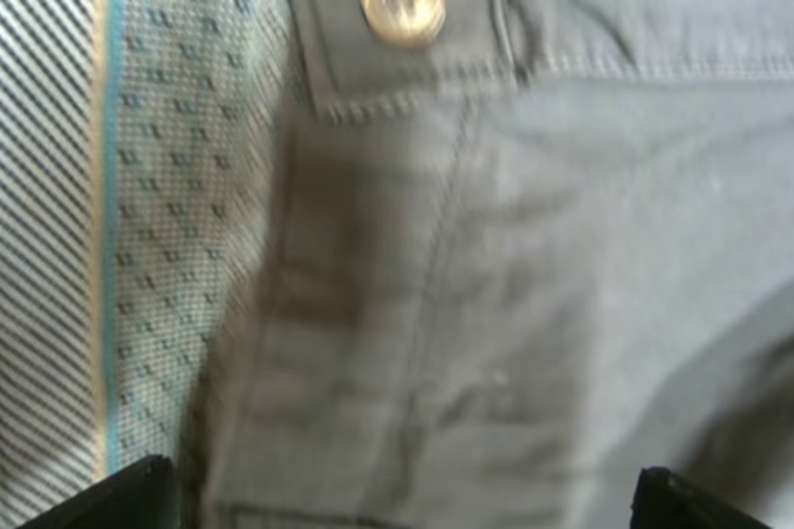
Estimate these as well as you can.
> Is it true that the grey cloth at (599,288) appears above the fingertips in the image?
Yes.
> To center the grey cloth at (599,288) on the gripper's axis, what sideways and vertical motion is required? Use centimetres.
Just 4.8 centimetres right and 1.5 centimetres up.
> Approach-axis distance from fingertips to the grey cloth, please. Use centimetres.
5.1 centimetres more.
